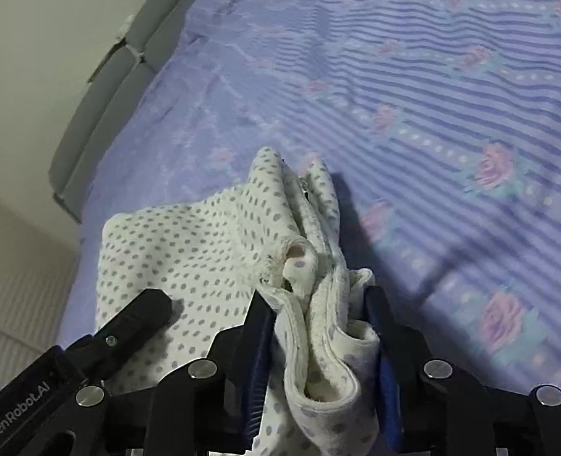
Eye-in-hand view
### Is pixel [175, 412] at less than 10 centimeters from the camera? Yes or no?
Yes

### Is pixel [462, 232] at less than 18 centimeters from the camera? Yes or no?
Yes

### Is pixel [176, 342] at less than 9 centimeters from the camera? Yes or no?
No

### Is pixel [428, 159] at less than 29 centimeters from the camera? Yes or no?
Yes

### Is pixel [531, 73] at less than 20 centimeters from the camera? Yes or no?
Yes

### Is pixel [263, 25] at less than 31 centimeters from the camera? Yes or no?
No

